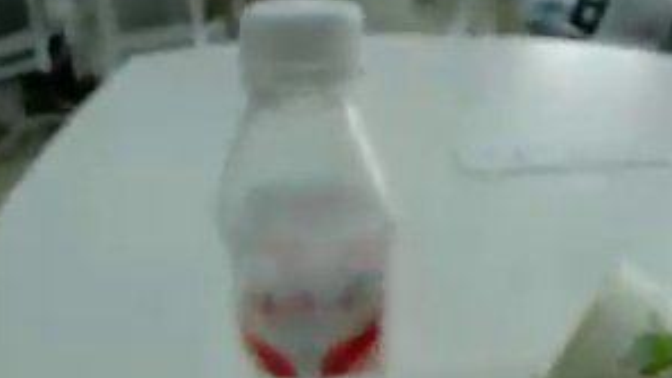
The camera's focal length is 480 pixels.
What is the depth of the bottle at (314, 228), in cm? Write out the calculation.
Real size ≈ 4.8 cm
Endpoints: (222, 228), (392, 228)
Size in pixels = 392 - 222 = 170 px
Depth = focal length × real size / size in pixels = 480 × 4.8 / 170 = 13.6 cm
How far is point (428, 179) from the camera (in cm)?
40.3
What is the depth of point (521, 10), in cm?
272.0
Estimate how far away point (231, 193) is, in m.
0.123
